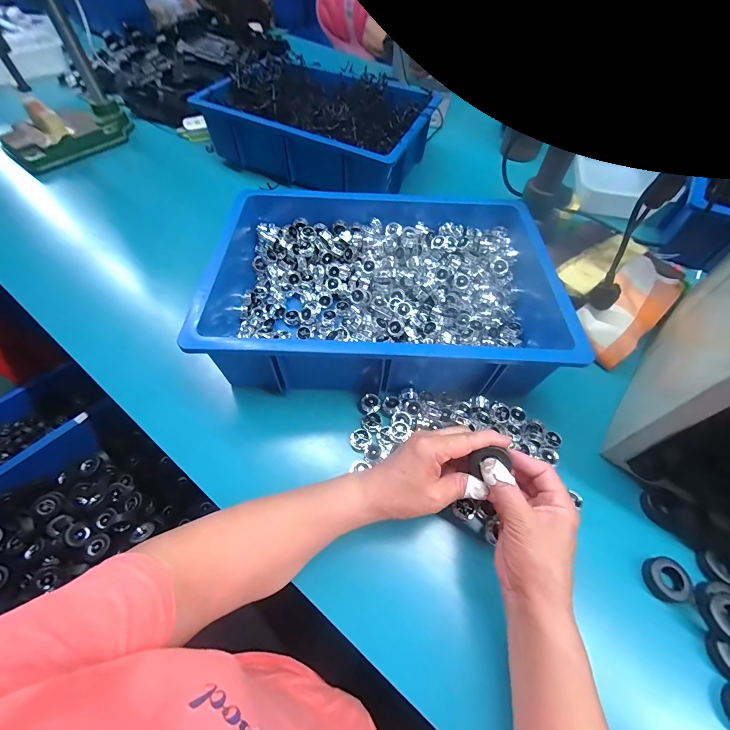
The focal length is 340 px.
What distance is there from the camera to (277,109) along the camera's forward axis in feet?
2.324

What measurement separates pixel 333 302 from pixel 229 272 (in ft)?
0.587

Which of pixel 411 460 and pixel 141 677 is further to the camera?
pixel 411 460

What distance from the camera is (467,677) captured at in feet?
1.010

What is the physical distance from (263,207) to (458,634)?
62.3 centimetres

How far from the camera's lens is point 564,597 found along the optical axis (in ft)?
0.832

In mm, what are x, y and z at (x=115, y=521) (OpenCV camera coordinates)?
(-402, 252, 540)

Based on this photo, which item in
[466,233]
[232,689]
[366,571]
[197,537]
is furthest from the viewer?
[466,233]

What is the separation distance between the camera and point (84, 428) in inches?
23.95

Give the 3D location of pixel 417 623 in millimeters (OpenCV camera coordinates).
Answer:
(54, 263, 341)

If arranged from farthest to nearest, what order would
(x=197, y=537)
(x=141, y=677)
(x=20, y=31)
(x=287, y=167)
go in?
1. (x=20, y=31)
2. (x=287, y=167)
3. (x=197, y=537)
4. (x=141, y=677)

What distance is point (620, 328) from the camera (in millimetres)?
479

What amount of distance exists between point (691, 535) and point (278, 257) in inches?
24.75

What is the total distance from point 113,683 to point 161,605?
62mm

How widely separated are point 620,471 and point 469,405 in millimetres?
193

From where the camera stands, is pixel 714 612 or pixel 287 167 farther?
pixel 287 167

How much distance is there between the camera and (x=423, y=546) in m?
0.396

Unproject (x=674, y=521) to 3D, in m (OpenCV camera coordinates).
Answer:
(0.338, 0.171, 0.366)

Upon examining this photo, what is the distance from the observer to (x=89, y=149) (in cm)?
82.7

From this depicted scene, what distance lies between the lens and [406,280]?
49.5 cm

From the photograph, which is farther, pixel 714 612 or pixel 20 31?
pixel 20 31

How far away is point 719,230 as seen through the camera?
1.907ft

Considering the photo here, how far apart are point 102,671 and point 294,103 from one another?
866 mm
